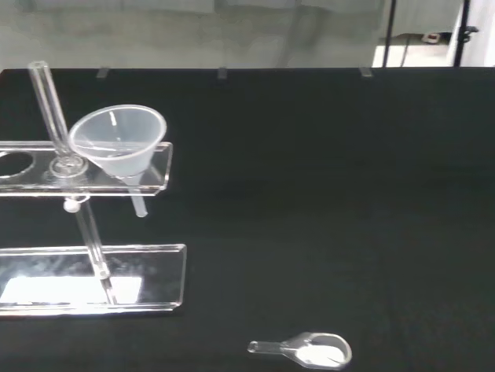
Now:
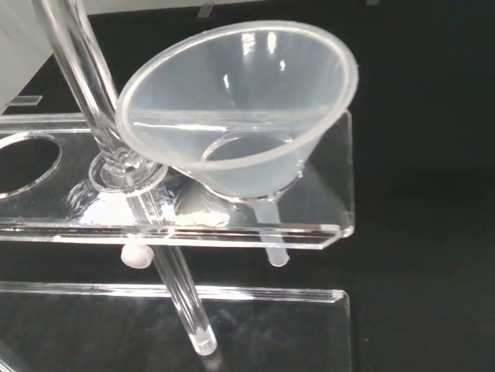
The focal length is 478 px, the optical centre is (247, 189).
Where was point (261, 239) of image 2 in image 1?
[129, 192]
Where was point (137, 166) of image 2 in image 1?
[72, 165]
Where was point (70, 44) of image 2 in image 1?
[51, 113]
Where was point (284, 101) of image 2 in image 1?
[141, 138]
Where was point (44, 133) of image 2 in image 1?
[23, 150]
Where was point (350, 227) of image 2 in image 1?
[164, 186]
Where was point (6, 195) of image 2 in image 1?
[9, 176]
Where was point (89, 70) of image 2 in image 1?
[57, 122]
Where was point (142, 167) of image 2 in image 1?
[75, 166]
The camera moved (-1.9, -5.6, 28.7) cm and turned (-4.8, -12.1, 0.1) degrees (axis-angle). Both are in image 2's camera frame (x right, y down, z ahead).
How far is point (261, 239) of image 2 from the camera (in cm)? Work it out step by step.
In image 1: (129, 192)
Lens distortion: small
With the camera's turn undone = (129, 192) rotated by (4.8, 12.1, -0.1) degrees = (232, 152)
Disparity in y = 152 − 239 = -87 px
Pixels from centre = 152 − 189 = -37 px
Depth = (focal length × move down − pixels from centre × move ahead) ÷ disparity = (478 × (-5.6) − (-37) × 28.7) ÷ (-87) = (-2676.8 − (-1061.9)) ÷ (-87) = -1614.9 ÷ (-87) = 18.6 cm
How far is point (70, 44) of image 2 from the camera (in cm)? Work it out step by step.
In image 1: (51, 113)
Lens distortion: small
With the camera's turn undone = (51, 113) rotated by (4.8, 12.1, -0.1) degrees = (159, 77)
Disparity in x = 159 − 70 = 89 px
Pixels from centre = 159 − 247 = -88 px
Depth = (focal length × move right − pixels from centre × move ahead) ÷ disparity = (478 × (-1.9) − (-88) × 28.7) ÷ 89 = (-908.2 − (-2525.6)) ÷ 89 = 1617.4 ÷ 89 = 18.2 cm
